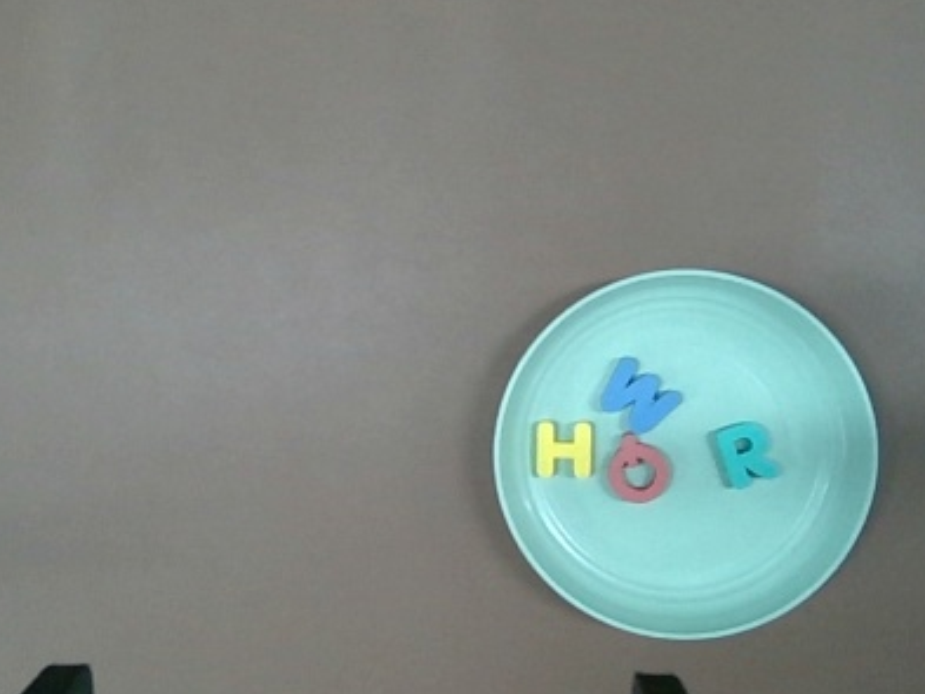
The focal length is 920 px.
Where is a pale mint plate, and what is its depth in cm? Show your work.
Pixel: (704, 539)
Edge pixels: (495, 454), (876, 454)
Apparent size = 876 - 495 = 381 px
Actual size ≈ 20.0 cm
Depth = focal length · actual size / apparent size = 920 · 20.0 / 381 = 48.3 cm
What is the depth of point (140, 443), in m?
0.56
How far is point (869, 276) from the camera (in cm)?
49.4
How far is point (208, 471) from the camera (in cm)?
55.3
